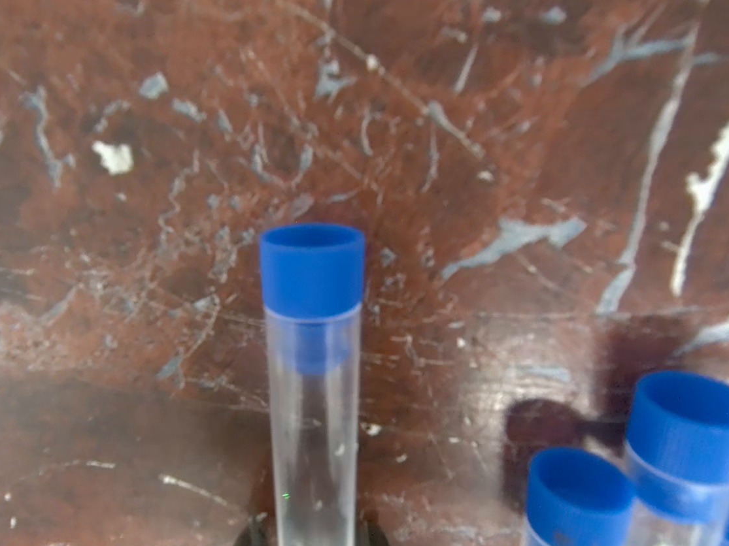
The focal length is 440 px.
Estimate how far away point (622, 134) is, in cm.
6.4
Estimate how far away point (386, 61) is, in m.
0.064
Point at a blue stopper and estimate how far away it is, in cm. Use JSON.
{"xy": [697, 424], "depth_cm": 6.5}
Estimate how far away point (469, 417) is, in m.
0.082
